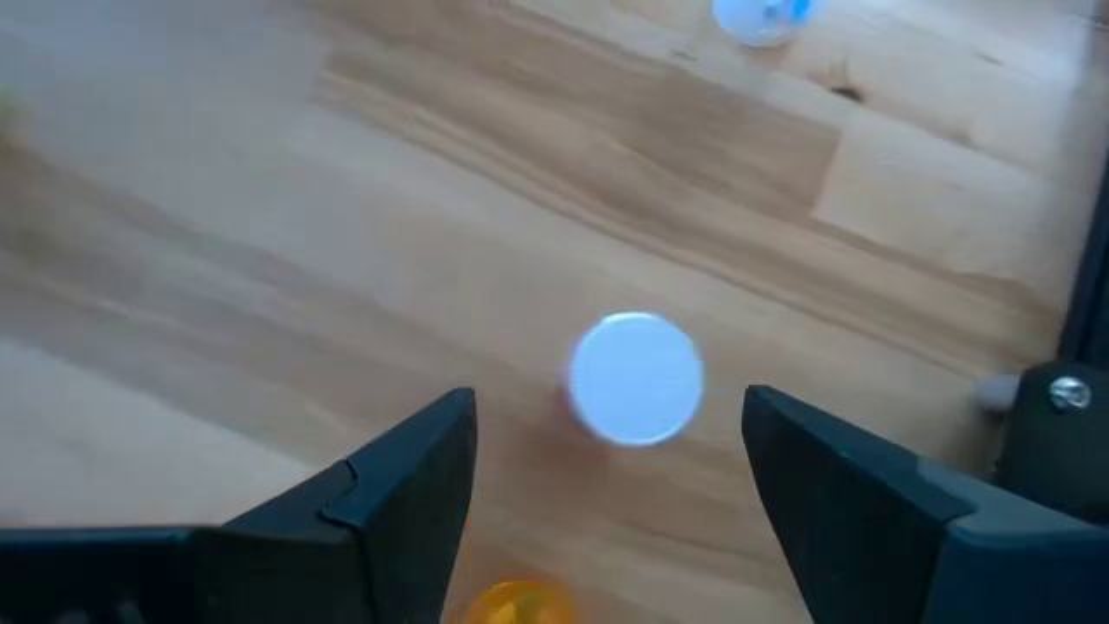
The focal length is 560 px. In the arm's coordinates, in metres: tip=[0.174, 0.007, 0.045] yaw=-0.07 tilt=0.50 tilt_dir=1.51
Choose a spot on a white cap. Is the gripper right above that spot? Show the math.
White cap: pixel (636, 370)
Going straight down, the gripper lands at: (620, 408)
Error right in the image ~ 0.002 m
Error up in the image ~ 0.008 m
Image right, in the arm's axes = (cos(yaw), sin(yaw)) = (cos(-0.07), sin(-0.07)) = (0.998, -0.070)
Image up, in the arm's axes = (-sin(yaw), cos(yaw)) = (0.070, 0.998)
Move = error right * image right + error up * image up = 0.002 * (0.998, -0.070) + 0.008 * (0.070, 0.998) = (0.003, 0.008) m
Target = tip + move = (0.174, 0.007) + (0.003, 0.008) = (0.177, 0.015) m
Length of the move = sqrt(0.003**2 + 0.008**2) = 0.009 m
Lined up (within 0.02 m)? 0.009 < 0.02, so yes
